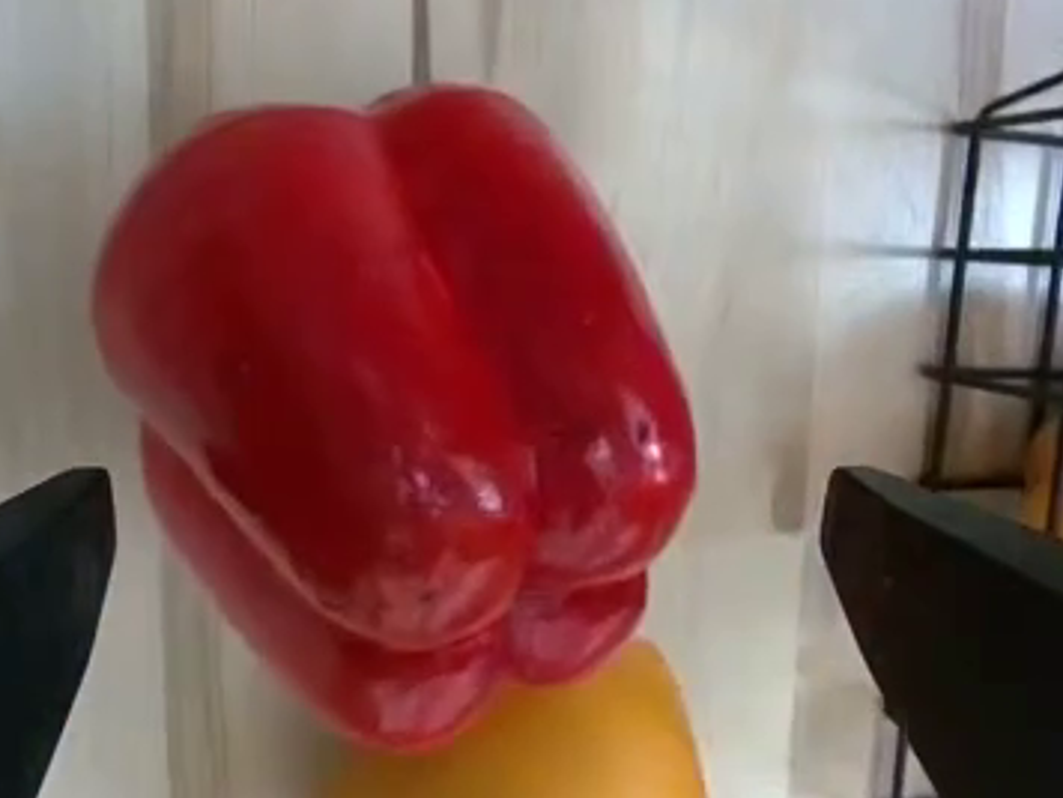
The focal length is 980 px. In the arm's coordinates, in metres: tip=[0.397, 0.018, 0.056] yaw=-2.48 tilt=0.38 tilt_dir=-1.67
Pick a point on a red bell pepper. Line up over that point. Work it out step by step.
Red bell pepper: at (401, 407)
Spot straight below the gripper: (496, 520)
Gap right in the picture ≈ -0.014 m
Gap up in the picture ≈ 0.015 m
Picture right, in the arm's axes = (cos(yaw), sin(yaw)) = (cos(-2.48), sin(-2.48)) = (-0.789, -0.614)
Picture up, in the arm's axes = (-sin(yaw), cos(yaw)) = (0.614, -0.789)
Move = gap right · picture right + gap up · picture up = -0.014 · (-0.789, -0.614) + 0.015 · (0.614, -0.789) = (0.020, -0.003) m
New position = tip + move = (0.397, 0.018) + (0.020, -0.003) = (0.417, 0.015) m
Distance to move = √(0.020² + (-0.003)²) = 0.02022 m
Lined up before moving (within 0.02 m)? 0.02022 ≥ 0.02, so no
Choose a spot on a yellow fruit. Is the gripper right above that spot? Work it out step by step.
Yellow fruit: at (497, 796)
Spot straight below the gripper: (496, 520)
Gap right in the picture ≈ 0.008 m
Gap up in the picture ≈ -0.043 m
Picture right, in the arm's axes = (cos(yaw), sin(yaw)) = (cos(-2.48), sin(-2.48)) = (-0.789, -0.614)
Picture up, in the arm's axes = (-sin(yaw), cos(yaw)) = (0.614, -0.789)
Move = gap right · picture right + gap up · picture up = 0.008 · (-0.789, -0.614) + (-0.043) · (0.614, -0.789) = (-0.033, 0.029) m
New position = tip + move = (0.397, 0.018) + (-0.033, 0.029) = (0.364, 0.047) m
Distance to move = √((-0.033)² + 0.029²) = 0.044 m
Lined up (within 0.02 m)? 0.044 ≥ 0.02, so no
